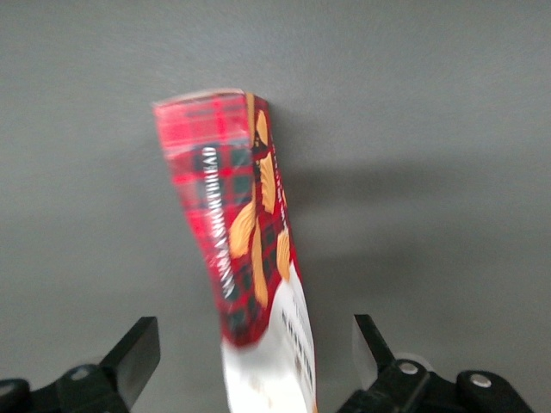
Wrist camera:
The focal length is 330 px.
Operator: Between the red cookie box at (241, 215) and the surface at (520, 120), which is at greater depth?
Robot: the surface at (520, 120)
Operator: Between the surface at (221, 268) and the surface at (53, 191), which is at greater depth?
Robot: the surface at (53, 191)
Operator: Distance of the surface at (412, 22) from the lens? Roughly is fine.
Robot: 23 cm
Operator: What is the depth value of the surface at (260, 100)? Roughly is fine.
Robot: 22 cm
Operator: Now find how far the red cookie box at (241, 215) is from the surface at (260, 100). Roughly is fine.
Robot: 10 cm
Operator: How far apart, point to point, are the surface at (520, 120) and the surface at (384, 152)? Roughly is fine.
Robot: 10 cm
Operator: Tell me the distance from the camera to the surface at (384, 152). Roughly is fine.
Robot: 25 cm
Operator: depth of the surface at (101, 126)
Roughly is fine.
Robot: 25 cm
